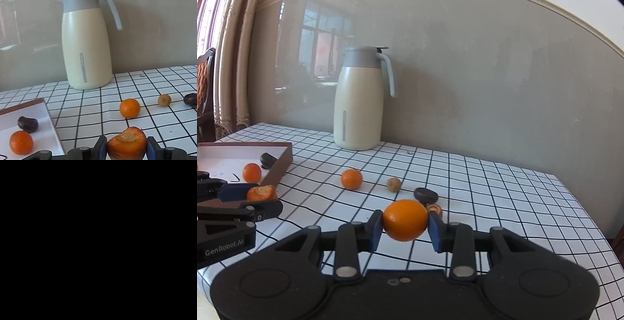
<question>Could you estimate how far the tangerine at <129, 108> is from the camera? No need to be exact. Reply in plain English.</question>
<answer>Looking through the camera, the tangerine at <129, 108> is about 33 cm away.</answer>
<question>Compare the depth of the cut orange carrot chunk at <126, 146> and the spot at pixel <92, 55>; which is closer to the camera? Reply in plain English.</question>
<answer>From the camera's viewpoint, the closer of the cut orange carrot chunk at <126, 146> and the spot at pixel <92, 55> is the cut orange carrot chunk at <126, 146>.</answer>
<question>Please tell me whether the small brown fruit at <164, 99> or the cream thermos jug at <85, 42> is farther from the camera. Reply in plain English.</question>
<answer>Of the small brown fruit at <164, 99> and the cream thermos jug at <85, 42>, the one sitting further away is the cream thermos jug.</answer>
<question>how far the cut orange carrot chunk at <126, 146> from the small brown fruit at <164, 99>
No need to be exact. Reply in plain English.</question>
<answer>The segment joining the cut orange carrot chunk at <126, 146> and the small brown fruit at <164, 99> has a length of 25 cm.</answer>
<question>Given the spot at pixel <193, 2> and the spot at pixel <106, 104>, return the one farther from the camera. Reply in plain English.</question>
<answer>In terms of distance to the camera, between the spot at pixel <193, 2> and the spot at pixel <106, 104> the larger belongs to the spot at pixel <193, 2>.</answer>
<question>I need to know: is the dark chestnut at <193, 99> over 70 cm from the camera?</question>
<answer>Nope</answer>
